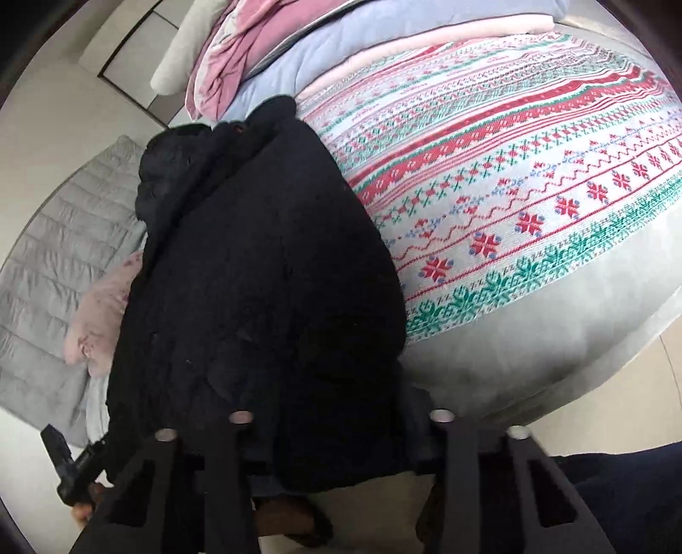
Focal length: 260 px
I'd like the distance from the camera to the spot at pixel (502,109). roughly 16.1 centimetres
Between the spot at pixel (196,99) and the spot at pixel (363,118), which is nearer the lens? the spot at pixel (363,118)
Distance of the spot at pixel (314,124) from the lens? roughly 35.7 centimetres
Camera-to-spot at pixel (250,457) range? roughly 6.3 centimetres
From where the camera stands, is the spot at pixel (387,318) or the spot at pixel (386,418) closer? the spot at pixel (386,418)
